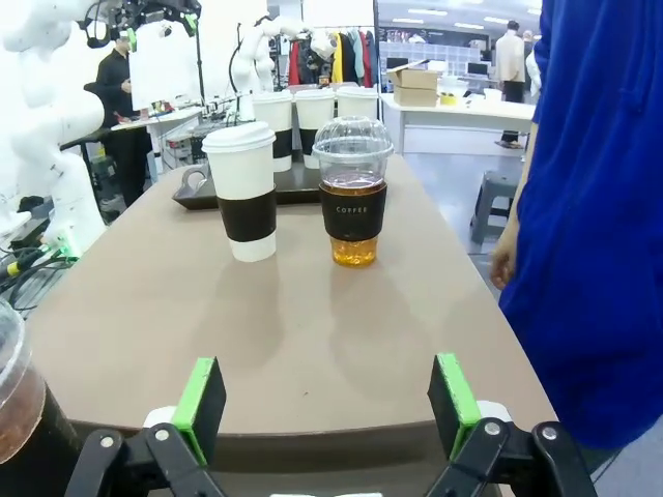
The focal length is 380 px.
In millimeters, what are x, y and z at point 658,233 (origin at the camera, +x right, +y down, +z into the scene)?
(285, -21, 239)

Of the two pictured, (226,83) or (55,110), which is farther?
(226,83)

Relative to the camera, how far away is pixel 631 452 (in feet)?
2.918

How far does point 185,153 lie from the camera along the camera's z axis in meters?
2.589

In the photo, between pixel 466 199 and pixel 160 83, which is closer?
pixel 160 83

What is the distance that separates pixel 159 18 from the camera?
44.9 cm

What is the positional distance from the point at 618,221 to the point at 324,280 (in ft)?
1.074

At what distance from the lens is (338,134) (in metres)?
0.385

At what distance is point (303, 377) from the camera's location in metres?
0.314

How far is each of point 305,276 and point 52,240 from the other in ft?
2.421

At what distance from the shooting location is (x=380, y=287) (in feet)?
1.403

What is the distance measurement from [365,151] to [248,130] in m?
0.138

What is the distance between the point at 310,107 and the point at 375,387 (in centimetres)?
59.9

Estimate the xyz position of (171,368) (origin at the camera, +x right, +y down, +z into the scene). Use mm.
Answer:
(-151, 104, 322)

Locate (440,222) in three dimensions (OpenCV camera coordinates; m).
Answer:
(0.171, -0.056, 0.575)

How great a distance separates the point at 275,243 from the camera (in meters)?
0.526

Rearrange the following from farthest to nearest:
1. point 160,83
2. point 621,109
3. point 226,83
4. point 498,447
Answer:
point 226,83
point 160,83
point 621,109
point 498,447

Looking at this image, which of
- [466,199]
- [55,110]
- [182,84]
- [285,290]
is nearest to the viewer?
[285,290]

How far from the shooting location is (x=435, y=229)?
0.552 m

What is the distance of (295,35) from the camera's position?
2175 millimetres

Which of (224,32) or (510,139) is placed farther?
(510,139)

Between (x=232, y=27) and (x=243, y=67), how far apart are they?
52.0 cm

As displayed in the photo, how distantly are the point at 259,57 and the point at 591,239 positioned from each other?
2.860 m
